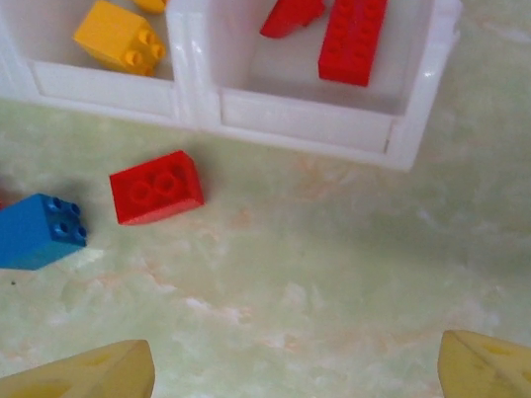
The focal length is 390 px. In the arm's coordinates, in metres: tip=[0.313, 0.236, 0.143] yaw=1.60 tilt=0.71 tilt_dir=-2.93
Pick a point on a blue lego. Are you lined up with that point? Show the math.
Blue lego: pixel (38, 231)
Going straight down, the gripper lands at: (328, 325)
Error right in the image: about -0.162 m
Error up in the image: about 0.055 m
Image right, in the arm's axes = (cos(yaw), sin(yaw)) = (cos(1.60), sin(1.60)) = (-0.029, 1.000)
Image up, in the arm's axes = (-sin(yaw), cos(yaw)) = (-1.000, -0.029)
Move = error right * image right + error up * image up = -0.162 * (-0.029, 1.000) + 0.055 * (-1.000, -0.029) = (-0.050, -0.164) m
Target = tip + move = (0.313, 0.236) + (-0.050, -0.164) = (0.263, 0.072) m
Length of the move = sqrt((-0.050)^2 + (-0.164)^2) = 0.171 m
Lined up (within 0.02 m)? 0.171 >= 0.02, so no
